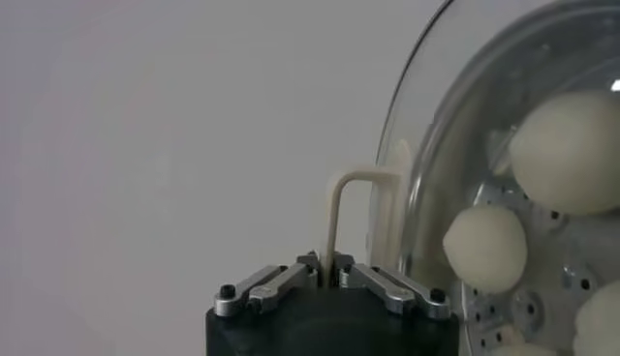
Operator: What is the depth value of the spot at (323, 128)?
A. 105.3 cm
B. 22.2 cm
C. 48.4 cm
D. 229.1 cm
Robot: C
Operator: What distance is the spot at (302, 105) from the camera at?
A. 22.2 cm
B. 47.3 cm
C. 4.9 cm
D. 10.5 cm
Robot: B
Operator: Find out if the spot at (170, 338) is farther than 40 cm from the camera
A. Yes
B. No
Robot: A
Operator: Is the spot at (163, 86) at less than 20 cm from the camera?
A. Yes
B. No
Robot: B
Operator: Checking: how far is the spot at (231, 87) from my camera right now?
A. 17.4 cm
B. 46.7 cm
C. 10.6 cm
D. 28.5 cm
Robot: B
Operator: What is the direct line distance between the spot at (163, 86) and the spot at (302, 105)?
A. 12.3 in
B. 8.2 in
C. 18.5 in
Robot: B
